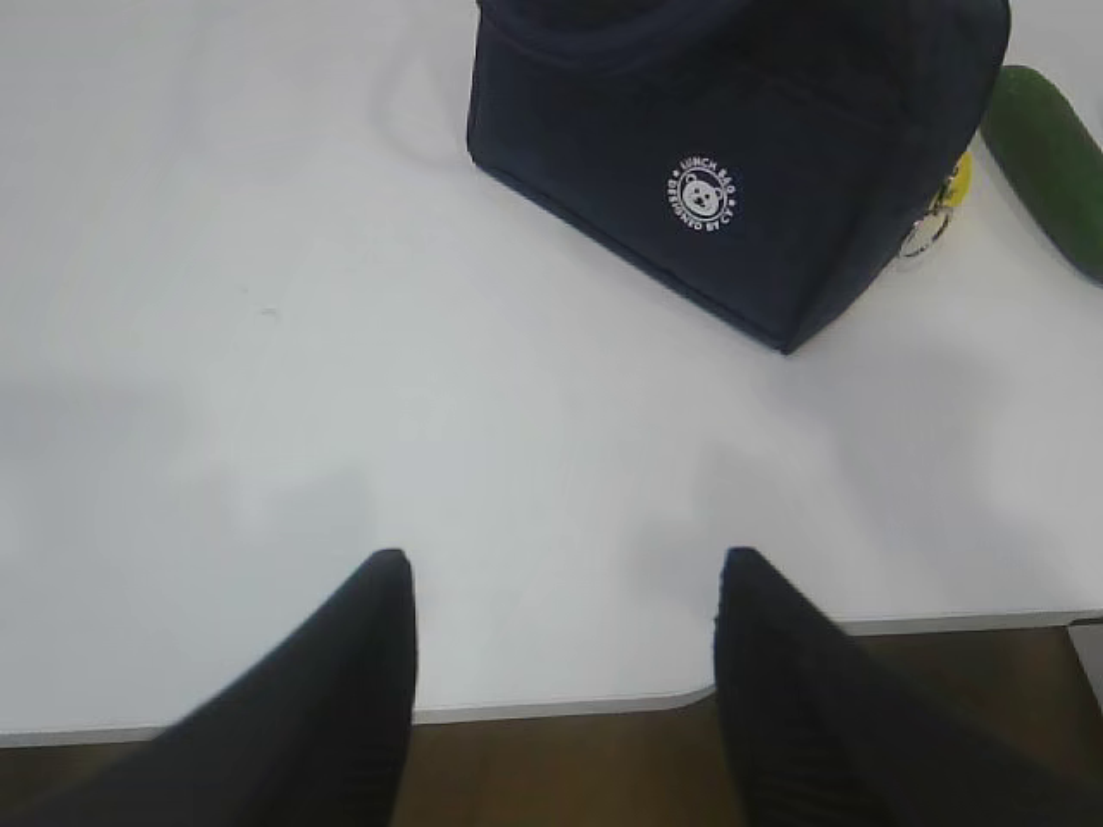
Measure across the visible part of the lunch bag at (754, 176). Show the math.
Real size ~ 21.3 cm
Endpoints: (495, 176), (947, 176)
Size in pixels = 947 - 495 = 452 px
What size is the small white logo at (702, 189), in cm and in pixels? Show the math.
Real size ~ 3.2 cm
Endpoints: (702, 157), (702, 230)
Size in pixels = 230 - 157 = 73 px
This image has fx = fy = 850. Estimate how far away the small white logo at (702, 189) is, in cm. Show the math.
Distance from the camera = focal length * real size / size in pixels = 850 * 3.2 / 73 = 37.3 cm
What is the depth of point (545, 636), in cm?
30.2
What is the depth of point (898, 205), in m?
0.323
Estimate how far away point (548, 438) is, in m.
0.351
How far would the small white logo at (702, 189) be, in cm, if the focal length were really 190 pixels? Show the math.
Distance from the camera = focal length * real size / size in pixels = 190 * 3.2 / 73 = 8.3 cm
